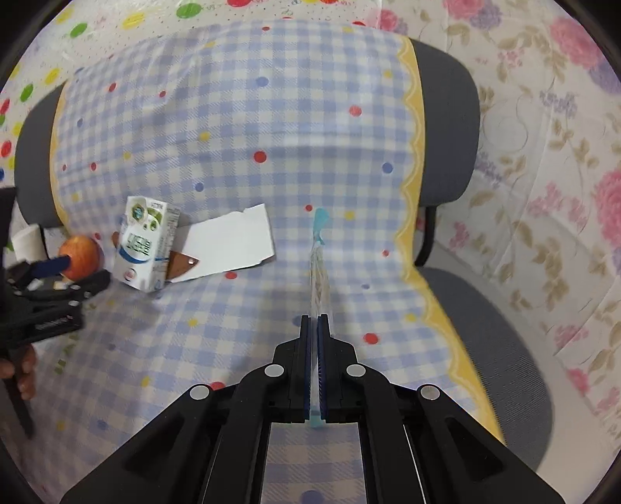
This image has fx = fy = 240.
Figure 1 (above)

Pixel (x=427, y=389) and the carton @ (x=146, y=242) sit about 29 cm from each other.
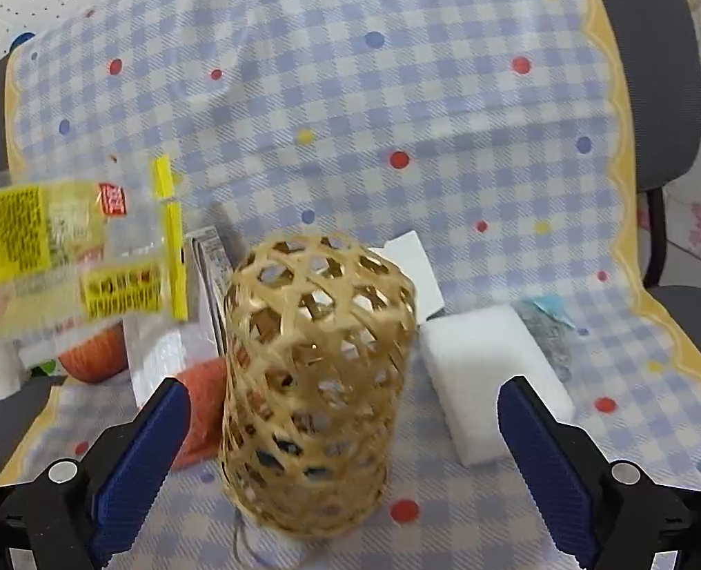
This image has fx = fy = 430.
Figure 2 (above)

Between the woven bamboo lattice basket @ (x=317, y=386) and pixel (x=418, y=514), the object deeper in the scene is pixel (x=418, y=514).
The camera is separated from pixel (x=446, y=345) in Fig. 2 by 27 cm.
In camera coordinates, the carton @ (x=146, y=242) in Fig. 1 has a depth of 23 cm.
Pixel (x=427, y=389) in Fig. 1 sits 6 cm from the camera.
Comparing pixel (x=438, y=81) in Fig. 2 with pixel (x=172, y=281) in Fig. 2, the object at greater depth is pixel (x=438, y=81) in Fig. 2.
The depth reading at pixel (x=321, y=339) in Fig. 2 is 13 cm.
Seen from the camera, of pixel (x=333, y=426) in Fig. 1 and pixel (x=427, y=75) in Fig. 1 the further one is pixel (x=427, y=75) in Fig. 1.
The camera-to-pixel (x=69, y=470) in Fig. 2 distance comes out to 6 cm.
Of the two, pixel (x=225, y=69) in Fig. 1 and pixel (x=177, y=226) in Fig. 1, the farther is pixel (x=177, y=226) in Fig. 1.
